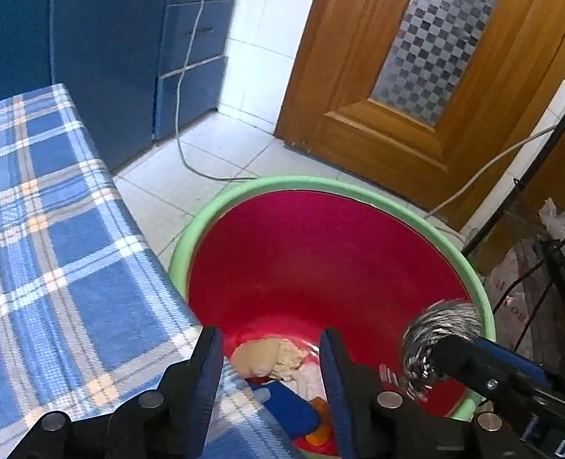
[INFO] the spot at column 371, row 448 distance from viewpoint: 6.2 cm
[INFO] the spot at column 67, row 106/the spot at column 517, row 252 farther from lens: the spot at column 517, row 252
[INFO] the spot at column 76, row 57 observed depth: 59.3 cm
